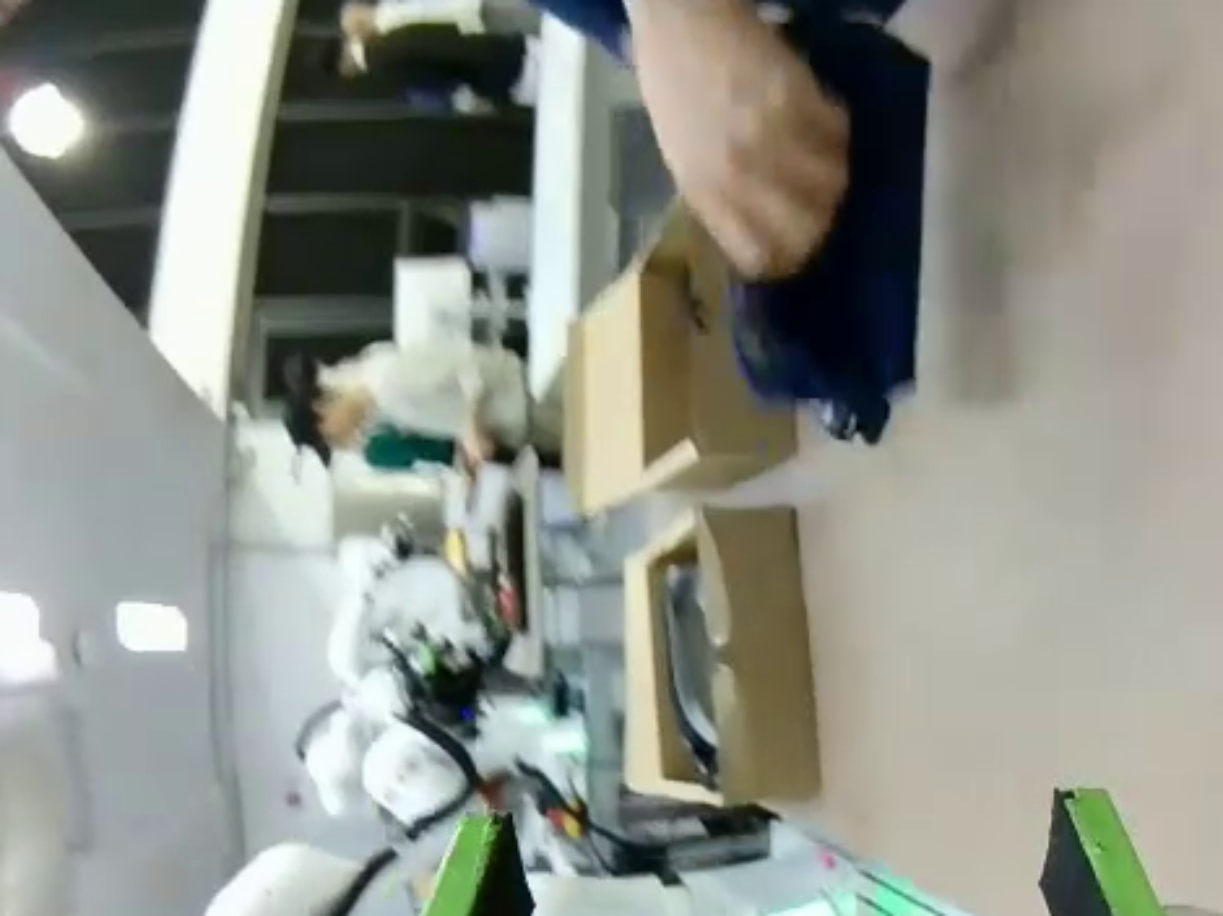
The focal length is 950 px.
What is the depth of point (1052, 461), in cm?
46.5
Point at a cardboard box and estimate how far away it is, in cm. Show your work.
Location: (745, 550)
Edges: (722, 511), (722, 802)
Apparent span = 802 − 511 = 291 px
Real span ≈ 23.0 cm
Depth = focal length × real span / apparent span = 950 × 23.0 / 291 = 75.1 cm
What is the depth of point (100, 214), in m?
4.47
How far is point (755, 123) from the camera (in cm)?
39.5
